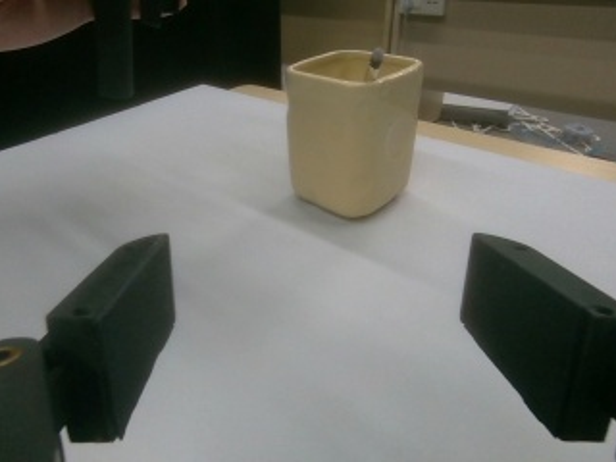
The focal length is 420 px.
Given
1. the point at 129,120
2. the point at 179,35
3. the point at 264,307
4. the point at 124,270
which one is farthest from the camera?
the point at 179,35

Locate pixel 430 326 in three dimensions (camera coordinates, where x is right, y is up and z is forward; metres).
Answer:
(0.070, -0.055, 0.247)

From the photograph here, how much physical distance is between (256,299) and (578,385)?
0.211 m

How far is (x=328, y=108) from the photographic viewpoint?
29.3 centimetres

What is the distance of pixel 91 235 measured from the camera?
1.072ft

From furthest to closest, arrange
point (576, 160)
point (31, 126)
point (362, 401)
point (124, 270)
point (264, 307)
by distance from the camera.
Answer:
1. point (31, 126)
2. point (576, 160)
3. point (264, 307)
4. point (362, 401)
5. point (124, 270)

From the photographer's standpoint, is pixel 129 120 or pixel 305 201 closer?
pixel 305 201

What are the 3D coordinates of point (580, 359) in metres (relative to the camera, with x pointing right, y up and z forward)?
(0.044, -0.021, 0.071)

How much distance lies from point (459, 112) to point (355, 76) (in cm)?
192.9

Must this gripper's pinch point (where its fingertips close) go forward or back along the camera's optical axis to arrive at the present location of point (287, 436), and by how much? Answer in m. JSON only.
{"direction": "forward", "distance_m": 0.080}

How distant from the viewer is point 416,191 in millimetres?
375

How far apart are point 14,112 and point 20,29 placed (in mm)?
528

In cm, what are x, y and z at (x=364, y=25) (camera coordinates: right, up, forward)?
(21.5, 78.3, 160.9)

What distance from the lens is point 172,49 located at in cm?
97.1

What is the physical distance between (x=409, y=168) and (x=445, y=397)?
0.198 metres

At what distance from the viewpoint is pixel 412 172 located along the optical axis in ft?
1.335

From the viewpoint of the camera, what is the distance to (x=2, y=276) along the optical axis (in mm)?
286

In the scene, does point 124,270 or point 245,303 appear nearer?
point 124,270

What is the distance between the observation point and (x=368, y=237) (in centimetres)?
32.0

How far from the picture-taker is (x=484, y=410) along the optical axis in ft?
0.666

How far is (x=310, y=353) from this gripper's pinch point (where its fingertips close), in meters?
0.134

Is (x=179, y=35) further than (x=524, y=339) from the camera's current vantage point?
Yes

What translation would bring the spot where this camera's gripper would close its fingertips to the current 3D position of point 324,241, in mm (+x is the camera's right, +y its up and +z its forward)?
(11, -1, 204)

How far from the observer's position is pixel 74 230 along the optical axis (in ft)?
1.095

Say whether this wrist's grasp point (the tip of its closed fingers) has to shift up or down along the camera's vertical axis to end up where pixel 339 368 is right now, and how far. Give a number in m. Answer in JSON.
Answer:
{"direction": "down", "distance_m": 0.066}

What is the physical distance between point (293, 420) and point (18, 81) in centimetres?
74.3

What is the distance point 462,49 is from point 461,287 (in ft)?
4.846
